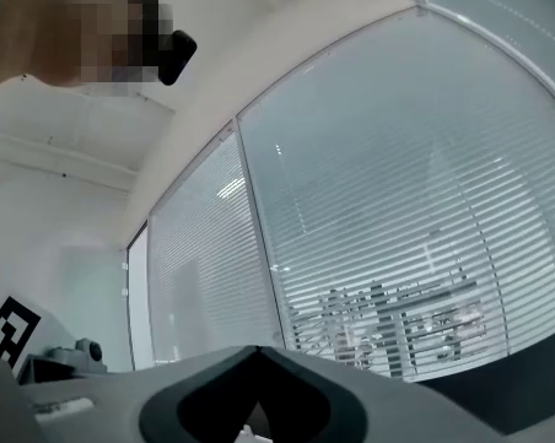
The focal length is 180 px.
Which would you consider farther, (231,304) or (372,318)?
(231,304)

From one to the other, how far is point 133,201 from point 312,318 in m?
2.309

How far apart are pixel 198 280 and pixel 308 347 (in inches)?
24.43

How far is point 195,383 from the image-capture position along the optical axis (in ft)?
0.162

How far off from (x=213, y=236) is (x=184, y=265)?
284 mm

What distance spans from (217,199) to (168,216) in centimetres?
54.9

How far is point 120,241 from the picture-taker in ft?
5.898

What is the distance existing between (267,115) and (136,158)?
81.03 inches

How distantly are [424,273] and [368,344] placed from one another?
229 mm

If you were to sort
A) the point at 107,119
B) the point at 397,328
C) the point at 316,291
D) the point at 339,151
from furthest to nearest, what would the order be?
the point at 107,119 > the point at 339,151 > the point at 316,291 > the point at 397,328

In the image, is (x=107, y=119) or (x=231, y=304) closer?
(x=231, y=304)

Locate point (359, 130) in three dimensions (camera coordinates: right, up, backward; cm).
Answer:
(26.2, 29.6, -56.4)

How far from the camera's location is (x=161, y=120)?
175.9cm

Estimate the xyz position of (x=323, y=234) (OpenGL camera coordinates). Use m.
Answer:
(0.139, -0.039, -0.555)

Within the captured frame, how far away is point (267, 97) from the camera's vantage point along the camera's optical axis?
871mm

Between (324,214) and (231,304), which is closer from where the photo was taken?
(324,214)

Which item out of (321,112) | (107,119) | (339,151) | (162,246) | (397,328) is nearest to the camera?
(397,328)

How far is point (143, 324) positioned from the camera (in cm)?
123.1

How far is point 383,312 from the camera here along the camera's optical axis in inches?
15.99

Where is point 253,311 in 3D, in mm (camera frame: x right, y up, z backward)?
(-86, -328, -624)

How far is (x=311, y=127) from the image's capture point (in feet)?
2.214

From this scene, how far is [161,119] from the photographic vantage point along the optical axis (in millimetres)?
1748

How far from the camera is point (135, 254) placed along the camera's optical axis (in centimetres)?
158.8
